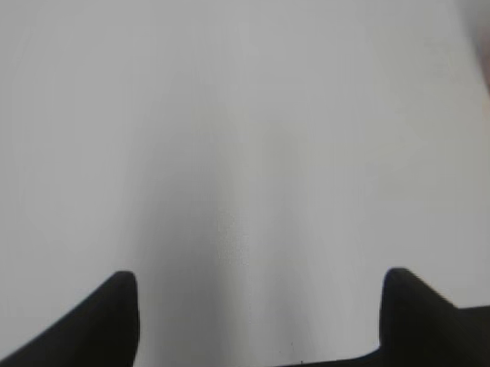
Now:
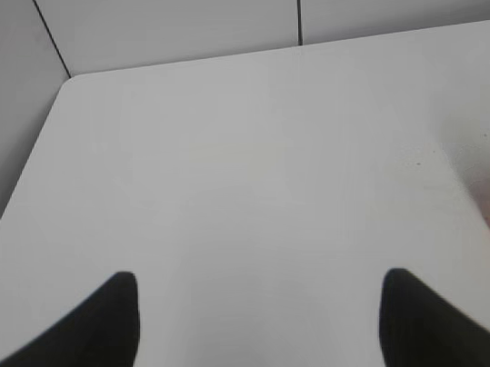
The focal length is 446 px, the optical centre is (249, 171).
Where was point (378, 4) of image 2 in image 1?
out of view
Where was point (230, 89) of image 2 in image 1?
out of view
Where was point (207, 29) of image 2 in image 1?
out of view
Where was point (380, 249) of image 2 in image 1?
[366, 123]
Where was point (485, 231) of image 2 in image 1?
[487, 101]
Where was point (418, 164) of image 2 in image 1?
[419, 14]
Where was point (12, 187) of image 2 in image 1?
out of view
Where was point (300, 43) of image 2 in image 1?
out of view
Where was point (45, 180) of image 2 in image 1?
out of view
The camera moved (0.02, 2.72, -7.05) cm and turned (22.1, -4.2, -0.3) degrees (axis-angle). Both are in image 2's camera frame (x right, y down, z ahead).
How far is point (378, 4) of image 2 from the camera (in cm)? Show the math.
In image 1: out of view, so can't triangulate
Depth by eye ≈ 66.0 cm
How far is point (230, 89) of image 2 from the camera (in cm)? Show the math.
In image 1: out of view, so can't triangulate
Depth by eye ≈ 62.6 cm
